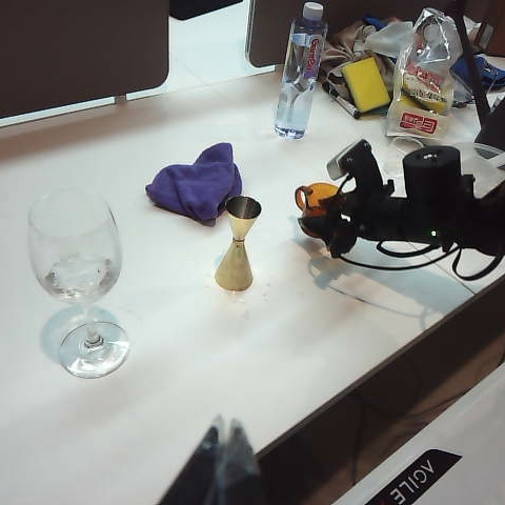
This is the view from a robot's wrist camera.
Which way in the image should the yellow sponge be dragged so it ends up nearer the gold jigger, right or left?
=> left
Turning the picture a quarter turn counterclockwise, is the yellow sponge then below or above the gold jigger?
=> above
